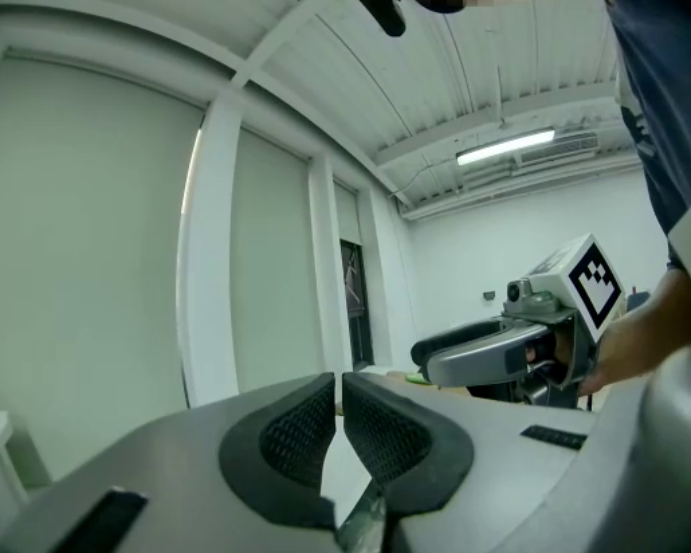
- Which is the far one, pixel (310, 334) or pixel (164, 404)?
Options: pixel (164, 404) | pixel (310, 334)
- pixel (310, 334)
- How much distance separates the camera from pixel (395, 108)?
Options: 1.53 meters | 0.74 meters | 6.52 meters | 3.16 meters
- 1.53 meters
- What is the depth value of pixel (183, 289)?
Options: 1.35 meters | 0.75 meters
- 0.75 meters
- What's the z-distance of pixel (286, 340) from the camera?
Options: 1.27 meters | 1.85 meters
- 1.27 meters
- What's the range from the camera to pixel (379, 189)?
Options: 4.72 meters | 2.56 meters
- 2.56 meters
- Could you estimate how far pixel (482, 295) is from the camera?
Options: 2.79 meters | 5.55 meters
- 2.79 meters
